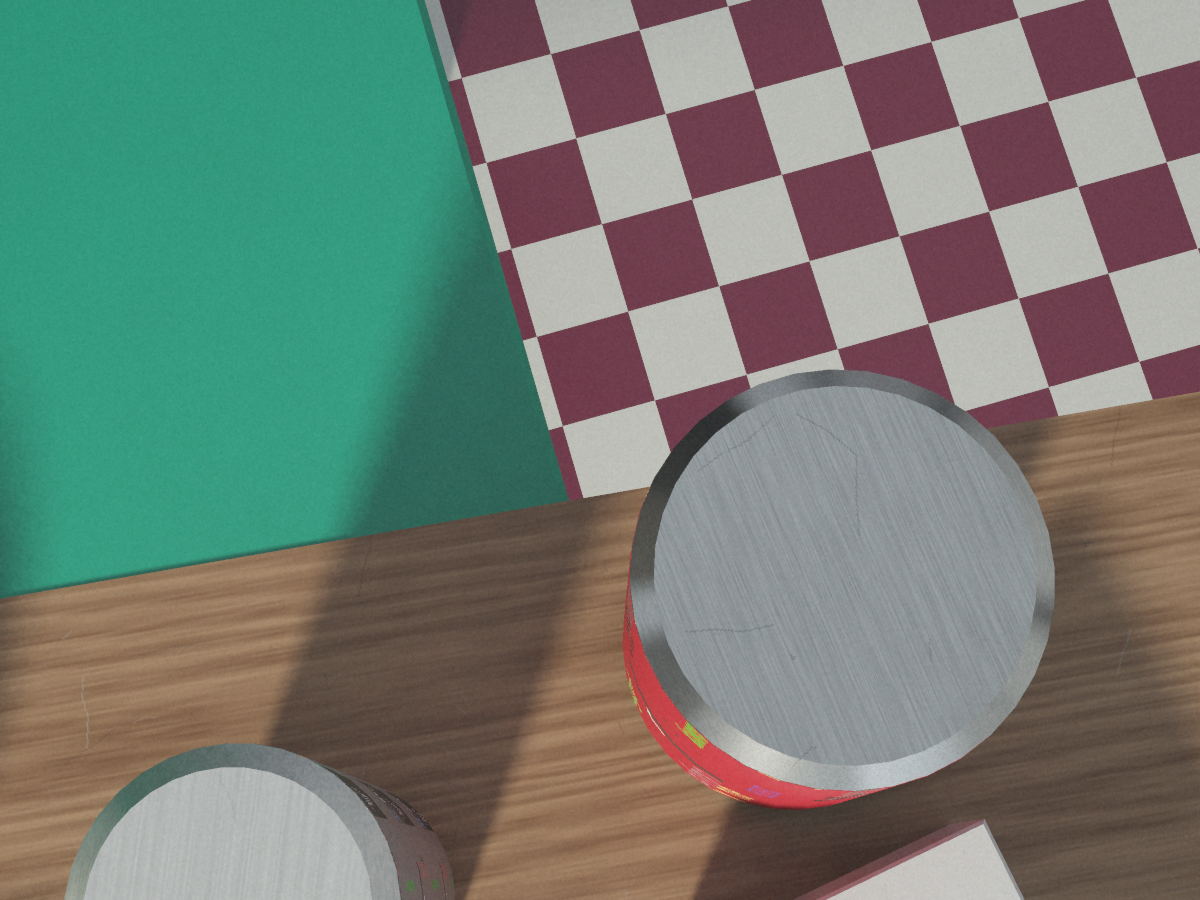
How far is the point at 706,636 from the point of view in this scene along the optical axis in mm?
352

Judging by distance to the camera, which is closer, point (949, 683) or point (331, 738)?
point (949, 683)

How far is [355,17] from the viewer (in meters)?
0.493

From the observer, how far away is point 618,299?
4.240 ft

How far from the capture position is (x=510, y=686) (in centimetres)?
46.0

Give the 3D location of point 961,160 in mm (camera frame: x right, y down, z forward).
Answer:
(230, -184, 1311)

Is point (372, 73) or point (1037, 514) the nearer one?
point (1037, 514)

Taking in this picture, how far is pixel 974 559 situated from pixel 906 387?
33 mm

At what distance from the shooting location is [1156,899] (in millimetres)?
451

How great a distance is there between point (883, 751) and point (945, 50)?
104.0 centimetres

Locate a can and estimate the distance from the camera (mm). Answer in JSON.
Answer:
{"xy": [833, 590], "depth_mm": 354}

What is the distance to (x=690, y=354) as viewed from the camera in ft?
4.217

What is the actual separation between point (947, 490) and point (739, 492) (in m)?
0.036

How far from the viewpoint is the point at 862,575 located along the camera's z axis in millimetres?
354

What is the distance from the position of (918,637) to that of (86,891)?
14.3 cm

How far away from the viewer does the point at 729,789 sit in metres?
0.426

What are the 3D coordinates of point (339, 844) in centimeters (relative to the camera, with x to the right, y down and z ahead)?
(-4.1, 6.2, 32.1)

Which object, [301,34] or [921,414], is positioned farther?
[301,34]
